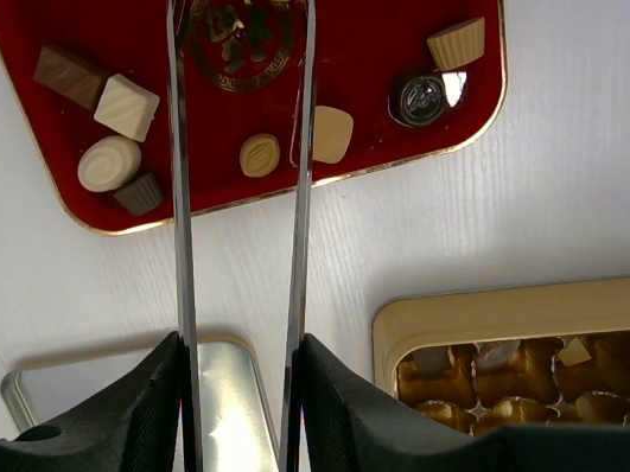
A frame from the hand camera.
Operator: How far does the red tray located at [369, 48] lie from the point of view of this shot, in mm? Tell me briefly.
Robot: Looks like 235 millimetres.
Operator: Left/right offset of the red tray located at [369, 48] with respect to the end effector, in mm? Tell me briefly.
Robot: Estimate: 65 millimetres to the right.
